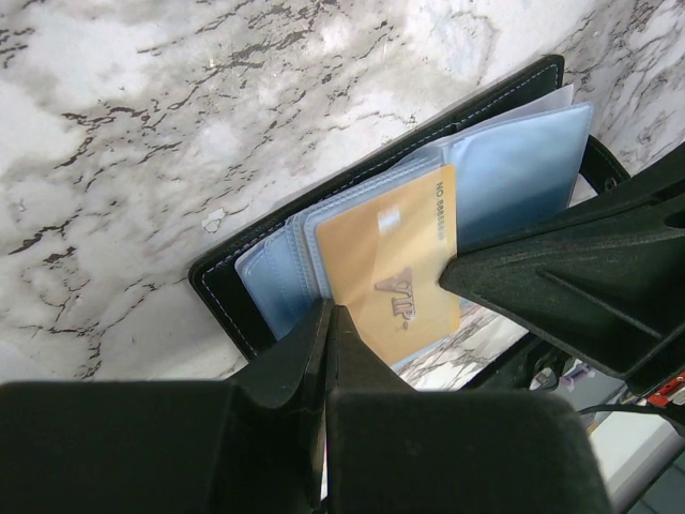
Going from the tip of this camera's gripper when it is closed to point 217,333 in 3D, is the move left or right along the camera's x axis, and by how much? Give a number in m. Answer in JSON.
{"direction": "left", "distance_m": 0.036}

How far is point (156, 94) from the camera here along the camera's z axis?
9.3 centimetres

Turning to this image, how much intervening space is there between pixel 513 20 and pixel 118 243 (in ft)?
0.468

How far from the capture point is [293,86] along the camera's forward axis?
110 millimetres

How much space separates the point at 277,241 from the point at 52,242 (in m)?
0.057

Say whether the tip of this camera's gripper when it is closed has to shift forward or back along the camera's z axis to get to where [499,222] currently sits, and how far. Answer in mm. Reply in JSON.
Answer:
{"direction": "forward", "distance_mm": 28}

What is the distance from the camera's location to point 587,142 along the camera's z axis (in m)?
0.178

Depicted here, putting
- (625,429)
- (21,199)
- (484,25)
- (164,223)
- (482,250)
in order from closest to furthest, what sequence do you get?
(21,199), (164,223), (484,25), (482,250), (625,429)

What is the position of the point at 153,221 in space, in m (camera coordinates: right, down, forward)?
(-0.050, -0.011, 0.108)

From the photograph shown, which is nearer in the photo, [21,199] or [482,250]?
[21,199]

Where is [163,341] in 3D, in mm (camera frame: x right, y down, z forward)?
(-57, 24, 130)

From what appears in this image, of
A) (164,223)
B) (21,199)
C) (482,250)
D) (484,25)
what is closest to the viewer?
(21,199)

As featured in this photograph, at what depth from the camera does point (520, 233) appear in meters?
0.163

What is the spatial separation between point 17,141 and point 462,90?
0.419 feet

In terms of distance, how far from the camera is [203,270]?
12.2cm

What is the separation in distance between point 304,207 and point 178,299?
0.154ft

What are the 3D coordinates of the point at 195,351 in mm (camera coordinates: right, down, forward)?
(-50, 30, 139)

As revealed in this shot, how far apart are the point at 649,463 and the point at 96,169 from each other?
252.3 cm

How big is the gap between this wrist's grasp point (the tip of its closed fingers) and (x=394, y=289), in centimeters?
2.9

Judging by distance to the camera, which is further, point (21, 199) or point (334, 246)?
point (334, 246)

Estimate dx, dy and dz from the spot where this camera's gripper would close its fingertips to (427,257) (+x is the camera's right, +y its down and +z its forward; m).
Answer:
(0.038, -0.021, 0.011)

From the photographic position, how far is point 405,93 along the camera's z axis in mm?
132

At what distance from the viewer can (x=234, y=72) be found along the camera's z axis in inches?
3.93

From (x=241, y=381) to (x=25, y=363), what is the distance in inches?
2.81

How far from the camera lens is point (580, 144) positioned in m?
0.169

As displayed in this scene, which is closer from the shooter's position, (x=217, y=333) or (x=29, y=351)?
(x=29, y=351)

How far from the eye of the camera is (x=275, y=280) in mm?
135
